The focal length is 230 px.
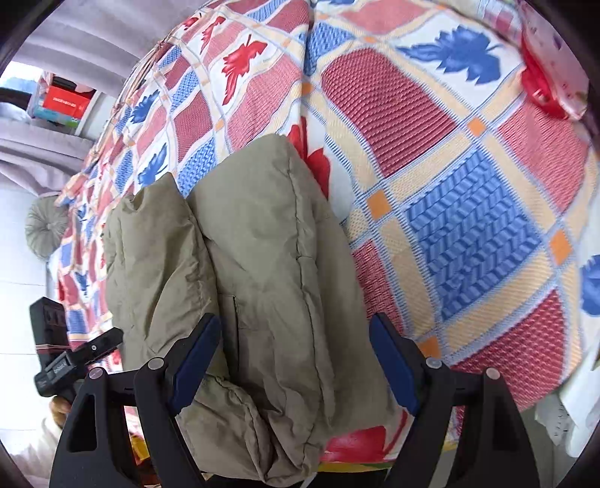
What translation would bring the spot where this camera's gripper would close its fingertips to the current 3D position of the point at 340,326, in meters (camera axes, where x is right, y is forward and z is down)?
(0.027, 0.004, 0.005)

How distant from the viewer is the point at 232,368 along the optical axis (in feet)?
0.477

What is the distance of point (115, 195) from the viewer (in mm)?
518

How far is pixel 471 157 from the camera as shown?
0.429 ft

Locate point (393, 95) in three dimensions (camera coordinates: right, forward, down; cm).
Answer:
(9.2, 16.0, -14.8)

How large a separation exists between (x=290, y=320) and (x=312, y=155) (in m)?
0.150

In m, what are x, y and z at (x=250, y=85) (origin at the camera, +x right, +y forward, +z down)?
(-0.062, 0.263, -0.247)

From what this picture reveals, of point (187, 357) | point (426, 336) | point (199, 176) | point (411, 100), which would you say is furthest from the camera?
point (199, 176)

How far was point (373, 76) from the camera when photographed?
0.533 ft

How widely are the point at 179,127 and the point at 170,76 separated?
284 mm

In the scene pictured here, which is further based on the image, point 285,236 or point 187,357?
point 285,236

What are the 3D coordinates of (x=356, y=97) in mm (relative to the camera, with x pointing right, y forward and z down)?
(56, 165, -142)

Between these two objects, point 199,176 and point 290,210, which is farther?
point 199,176

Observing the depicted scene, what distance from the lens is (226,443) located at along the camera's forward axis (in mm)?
108

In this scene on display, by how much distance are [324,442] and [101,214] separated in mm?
806

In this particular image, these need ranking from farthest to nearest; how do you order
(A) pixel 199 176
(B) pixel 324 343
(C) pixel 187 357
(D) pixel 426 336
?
(A) pixel 199 176 → (D) pixel 426 336 → (B) pixel 324 343 → (C) pixel 187 357

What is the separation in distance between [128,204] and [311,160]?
0.161m

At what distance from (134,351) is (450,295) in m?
0.266

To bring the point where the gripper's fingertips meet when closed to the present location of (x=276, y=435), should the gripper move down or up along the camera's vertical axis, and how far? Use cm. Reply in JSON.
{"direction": "down", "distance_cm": 6.3}

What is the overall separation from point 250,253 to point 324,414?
10.0 centimetres

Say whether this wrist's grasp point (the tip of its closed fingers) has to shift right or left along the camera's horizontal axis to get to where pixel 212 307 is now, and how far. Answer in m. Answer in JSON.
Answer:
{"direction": "left", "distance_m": 0.057}

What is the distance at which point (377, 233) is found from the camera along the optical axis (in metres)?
0.170

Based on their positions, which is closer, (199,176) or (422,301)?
(422,301)

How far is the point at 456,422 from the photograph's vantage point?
0.322ft

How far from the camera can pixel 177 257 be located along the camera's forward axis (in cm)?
15.4

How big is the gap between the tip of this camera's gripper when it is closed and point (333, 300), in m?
0.026

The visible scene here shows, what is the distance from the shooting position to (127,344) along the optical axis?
0.579ft
